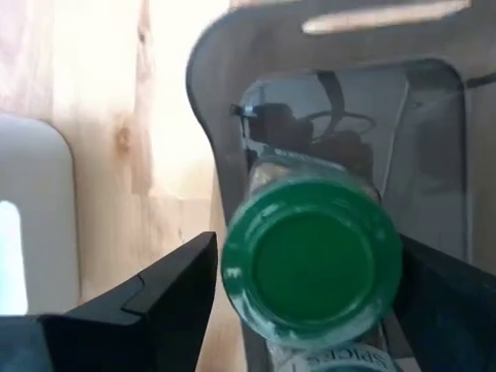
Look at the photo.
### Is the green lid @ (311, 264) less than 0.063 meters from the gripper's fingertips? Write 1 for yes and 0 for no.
1

